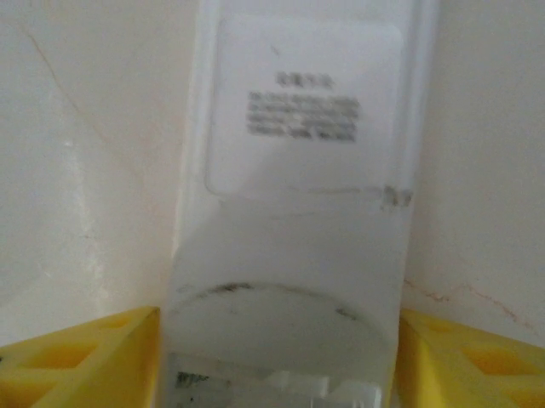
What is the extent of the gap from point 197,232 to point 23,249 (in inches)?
2.33

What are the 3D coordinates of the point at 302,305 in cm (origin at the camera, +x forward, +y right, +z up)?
(7.5, 0.7, -2.3)

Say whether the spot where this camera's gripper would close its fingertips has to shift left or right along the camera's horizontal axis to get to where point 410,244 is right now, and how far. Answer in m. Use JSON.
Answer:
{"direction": "right", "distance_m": 0.037}

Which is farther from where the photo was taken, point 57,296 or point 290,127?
point 57,296

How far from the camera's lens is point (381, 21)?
0.238ft

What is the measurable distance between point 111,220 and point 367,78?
3.04 inches

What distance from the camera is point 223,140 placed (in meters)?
0.076

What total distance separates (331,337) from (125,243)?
0.062 meters

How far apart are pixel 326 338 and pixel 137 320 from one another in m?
0.045

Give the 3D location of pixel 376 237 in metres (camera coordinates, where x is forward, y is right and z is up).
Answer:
(0.075, 0.024, -0.008)

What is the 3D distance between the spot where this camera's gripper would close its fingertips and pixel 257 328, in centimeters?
2.0

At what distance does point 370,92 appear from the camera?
0.242 feet

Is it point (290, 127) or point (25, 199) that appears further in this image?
point (25, 199)

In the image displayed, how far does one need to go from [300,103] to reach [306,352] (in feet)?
0.184

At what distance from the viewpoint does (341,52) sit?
0.241 ft

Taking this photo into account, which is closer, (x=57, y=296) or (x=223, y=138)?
(x=223, y=138)

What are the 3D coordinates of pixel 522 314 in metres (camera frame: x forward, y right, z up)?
(0.092, 0.070, -0.031)

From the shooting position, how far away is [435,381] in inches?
2.67

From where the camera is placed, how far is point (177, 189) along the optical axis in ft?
0.307

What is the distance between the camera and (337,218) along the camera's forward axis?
75 millimetres

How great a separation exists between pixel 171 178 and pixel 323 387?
66mm

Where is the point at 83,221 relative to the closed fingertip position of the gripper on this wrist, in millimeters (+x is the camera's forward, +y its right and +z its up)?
(1, -55, 29)

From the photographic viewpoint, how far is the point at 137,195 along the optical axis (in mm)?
94

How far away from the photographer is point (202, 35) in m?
0.075
